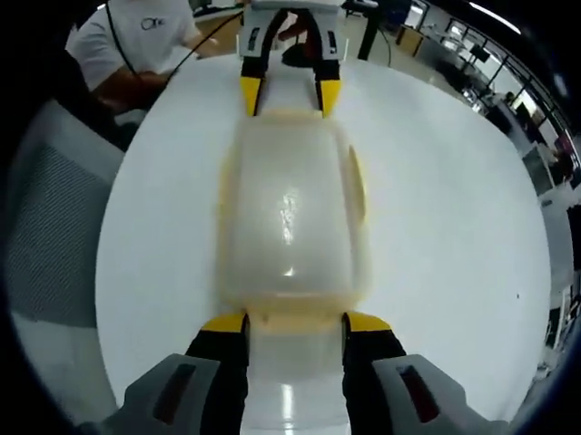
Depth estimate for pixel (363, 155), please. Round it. 18 cm
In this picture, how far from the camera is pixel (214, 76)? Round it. 22 cm
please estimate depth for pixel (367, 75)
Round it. 25 cm
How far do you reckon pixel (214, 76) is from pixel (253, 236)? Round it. 27 cm
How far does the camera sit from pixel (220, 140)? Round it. 17 cm
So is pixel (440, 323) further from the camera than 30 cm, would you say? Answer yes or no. No
